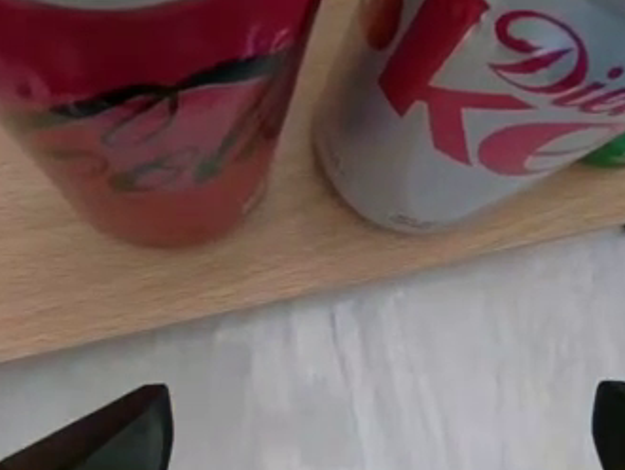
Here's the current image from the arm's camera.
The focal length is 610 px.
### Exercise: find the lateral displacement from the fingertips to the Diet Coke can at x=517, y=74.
Right 2cm

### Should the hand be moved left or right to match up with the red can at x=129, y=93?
Left

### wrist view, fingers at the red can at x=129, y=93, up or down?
Up

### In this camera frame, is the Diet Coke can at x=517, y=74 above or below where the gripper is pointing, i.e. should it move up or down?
Up

